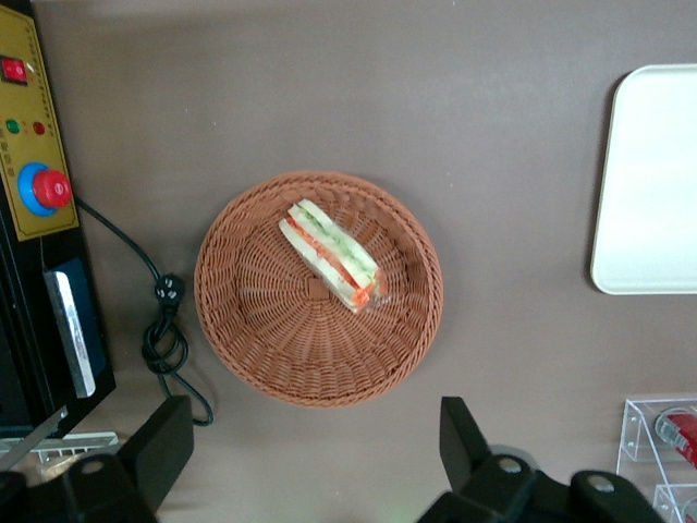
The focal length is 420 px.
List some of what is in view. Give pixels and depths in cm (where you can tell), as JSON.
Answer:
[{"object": "looped black cable", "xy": [164, 326]}, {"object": "red button", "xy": [38, 185], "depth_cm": 45.2}, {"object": "sandwich", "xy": [332, 256], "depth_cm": 44.8}, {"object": "cream tray", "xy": [653, 185], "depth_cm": 50.6}, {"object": "round reddish-brown wicker basket", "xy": [229, 326], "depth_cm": 53.7}]

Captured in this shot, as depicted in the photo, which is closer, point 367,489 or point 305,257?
point 305,257

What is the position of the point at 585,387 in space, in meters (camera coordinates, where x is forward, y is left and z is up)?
(0.580, -0.323, -0.166)

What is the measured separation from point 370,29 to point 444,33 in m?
0.08

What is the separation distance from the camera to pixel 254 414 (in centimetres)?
60.7

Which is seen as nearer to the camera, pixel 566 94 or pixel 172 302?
pixel 566 94

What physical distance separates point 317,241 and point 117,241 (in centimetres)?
28.1

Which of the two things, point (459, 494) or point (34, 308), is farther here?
point (34, 308)

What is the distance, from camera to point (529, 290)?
0.55 metres

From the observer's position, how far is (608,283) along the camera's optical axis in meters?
0.54

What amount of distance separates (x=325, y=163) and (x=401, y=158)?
9.2 cm

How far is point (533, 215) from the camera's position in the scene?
0.52 metres

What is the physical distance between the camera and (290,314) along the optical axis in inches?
21.67

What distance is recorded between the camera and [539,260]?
0.54 metres

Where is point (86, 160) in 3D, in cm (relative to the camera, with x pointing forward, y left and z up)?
(52.1, 32.9, 13.2)

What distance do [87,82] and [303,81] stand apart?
0.26 m

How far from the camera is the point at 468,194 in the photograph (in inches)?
20.38

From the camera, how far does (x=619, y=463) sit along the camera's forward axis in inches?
23.95
